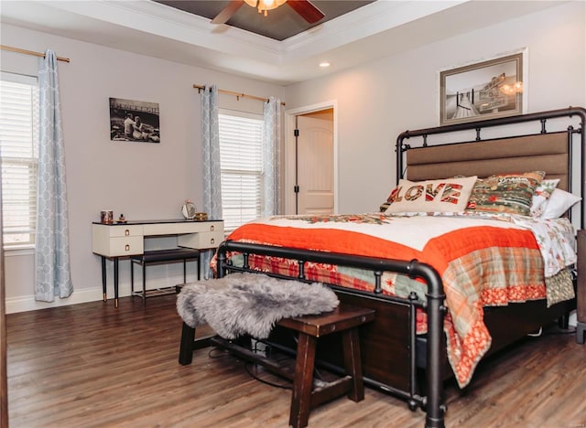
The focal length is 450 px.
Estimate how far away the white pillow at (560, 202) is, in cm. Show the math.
Edges: (565, 190), (547, 219)
Real size ≈ 24.7 cm
Size in the image = √((565 − 547)² + (219 − 190)²) = 34 px
Distance = focal length × real size ÷ size in the image = 450 × 24.7 ÷ 34 = 326.9 cm
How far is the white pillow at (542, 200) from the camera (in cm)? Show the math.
Edges: (553, 179), (531, 216)
Real size ≈ 31.7 cm
Size in the image = √((553 − 531)² + (216 − 179)²) = 43 px
Distance = focal length × real size ÷ size in the image = 450 × 31.7 ÷ 43 = 331.7 cm
